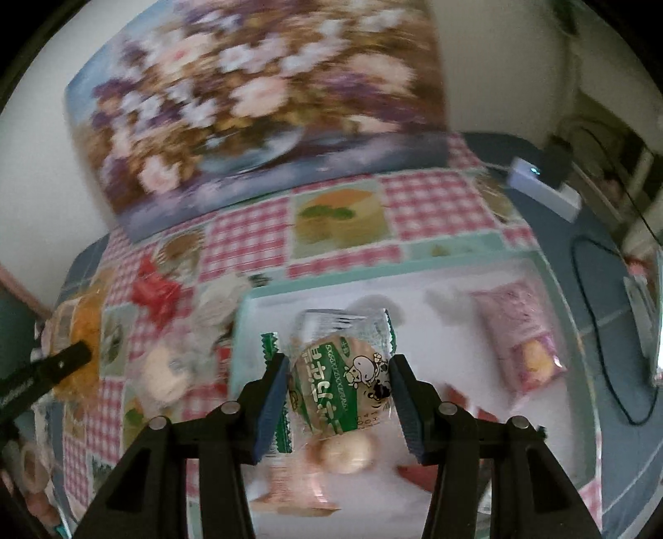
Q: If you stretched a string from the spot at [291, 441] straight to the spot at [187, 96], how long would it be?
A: about 40.4 centimeters
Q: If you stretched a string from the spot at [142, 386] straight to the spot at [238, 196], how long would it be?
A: about 29.1 centimeters
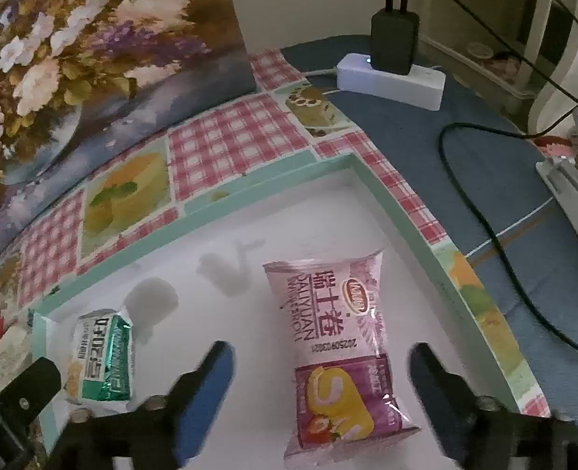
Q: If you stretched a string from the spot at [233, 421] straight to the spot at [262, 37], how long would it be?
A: about 46.2 centimeters
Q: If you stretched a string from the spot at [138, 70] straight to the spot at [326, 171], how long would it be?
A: about 24.7 centimeters
